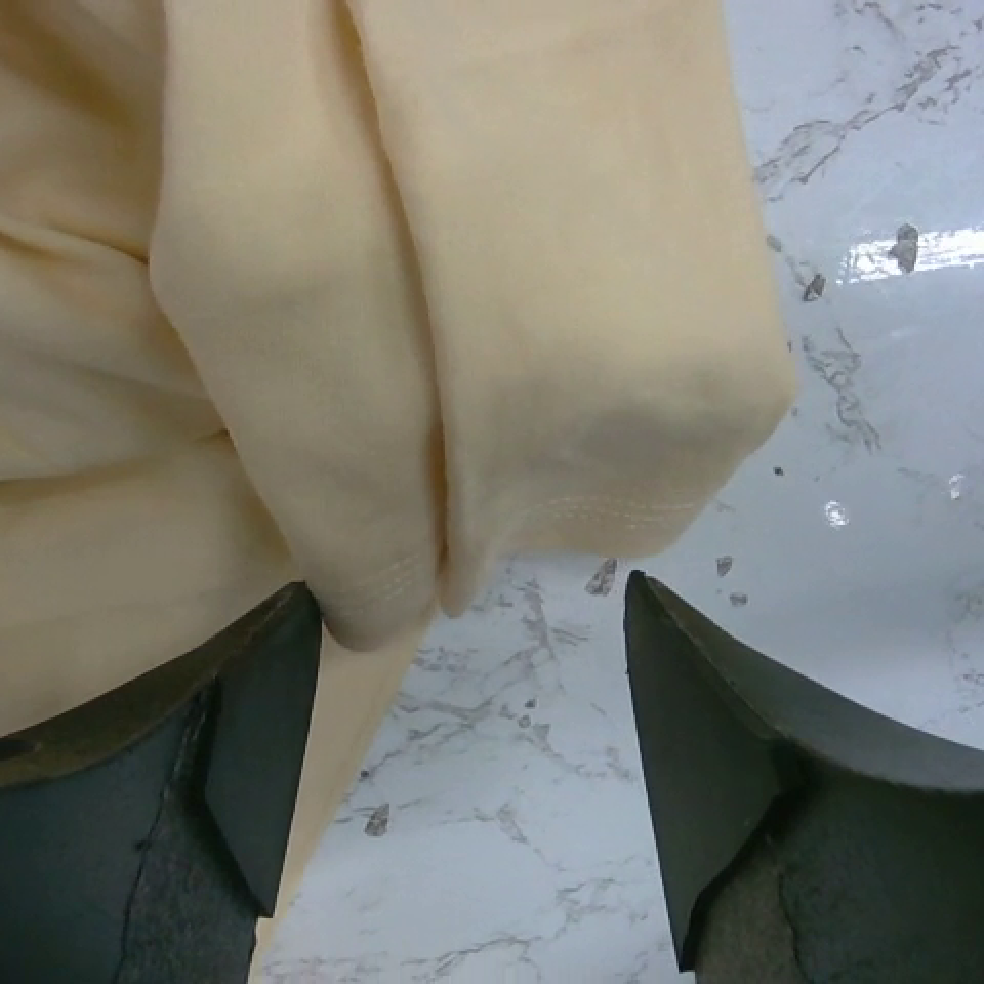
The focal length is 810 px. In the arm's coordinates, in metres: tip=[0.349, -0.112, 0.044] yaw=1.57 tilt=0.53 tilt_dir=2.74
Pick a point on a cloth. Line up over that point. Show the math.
Cloth: at (214, 302)
Where the gripper would land: (468, 591)
Offset right in the image ≈ -0.037 m
Offset up in the image ≈ 0.059 m
Image right, in the arm's axes = (cos(yaw), sin(yaw)) = (cos(1.57), sin(1.57)) = (0.001, 1.000)
Image up, in the arm's axes = (-sin(yaw), cos(yaw)) = (-1.000, 0.001)
Move = offset right × image right + offset up × image up = -0.037 × (0.001, 1.000) + 0.059 × (-1.000, 0.001) = (-0.059, -0.037) m
Target = tip + move = (0.349, -0.112) + (-0.059, -0.037) = (0.290, -0.149) m
Distance to move = √((-0.059)² + (-0.037)²) = 0.070 m
Lined up to begin with (within 0.02 m)? 0.070 ≥ 0.02, so no
